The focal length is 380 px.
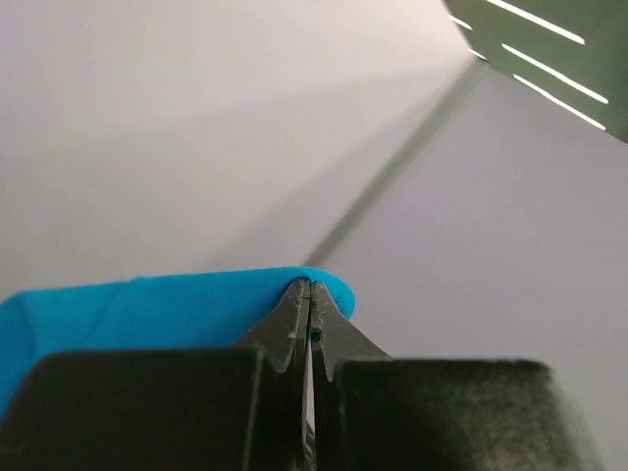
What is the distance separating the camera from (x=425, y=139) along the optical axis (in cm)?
100.7

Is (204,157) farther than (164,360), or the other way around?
(204,157)

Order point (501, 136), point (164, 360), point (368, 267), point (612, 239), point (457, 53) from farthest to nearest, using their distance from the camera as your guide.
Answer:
point (368, 267) > point (501, 136) > point (457, 53) > point (612, 239) > point (164, 360)

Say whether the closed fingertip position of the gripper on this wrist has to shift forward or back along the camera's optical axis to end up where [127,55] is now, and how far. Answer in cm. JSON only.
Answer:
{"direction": "forward", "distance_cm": 35.1}

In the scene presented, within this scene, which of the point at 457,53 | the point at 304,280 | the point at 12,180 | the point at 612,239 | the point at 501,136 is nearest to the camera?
the point at 304,280

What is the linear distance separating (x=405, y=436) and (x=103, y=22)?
1.911 feet

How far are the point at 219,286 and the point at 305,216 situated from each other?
815 mm

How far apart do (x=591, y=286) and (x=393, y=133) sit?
20.79 inches

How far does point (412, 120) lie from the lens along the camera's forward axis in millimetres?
921

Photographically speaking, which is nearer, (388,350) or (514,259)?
(514,259)

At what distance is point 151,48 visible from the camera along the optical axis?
0.51 meters

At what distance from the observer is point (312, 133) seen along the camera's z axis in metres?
0.78

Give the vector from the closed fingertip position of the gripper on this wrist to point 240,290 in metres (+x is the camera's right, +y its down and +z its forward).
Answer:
(-0.027, 0.001, 0.002)

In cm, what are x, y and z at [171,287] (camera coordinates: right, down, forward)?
(-5.9, 2.0, 15.6)

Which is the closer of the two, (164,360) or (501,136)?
(164,360)

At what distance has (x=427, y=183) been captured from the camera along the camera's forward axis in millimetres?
982

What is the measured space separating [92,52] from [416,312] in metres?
0.81

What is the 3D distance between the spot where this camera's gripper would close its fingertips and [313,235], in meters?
0.90

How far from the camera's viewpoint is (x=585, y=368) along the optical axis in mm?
733

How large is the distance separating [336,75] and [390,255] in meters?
0.48

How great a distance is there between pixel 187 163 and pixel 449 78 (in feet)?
2.07

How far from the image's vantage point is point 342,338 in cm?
8.8

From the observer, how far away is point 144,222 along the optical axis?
0.71 meters

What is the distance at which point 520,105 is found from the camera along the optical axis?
35.57 inches

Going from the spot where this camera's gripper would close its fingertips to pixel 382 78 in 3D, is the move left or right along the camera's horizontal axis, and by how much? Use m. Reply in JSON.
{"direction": "right", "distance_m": 0.137}

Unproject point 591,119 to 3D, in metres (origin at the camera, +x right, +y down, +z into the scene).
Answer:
(0.592, -0.257, 0.811)

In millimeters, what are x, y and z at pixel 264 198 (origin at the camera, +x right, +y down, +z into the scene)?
(-112, -88, 838)
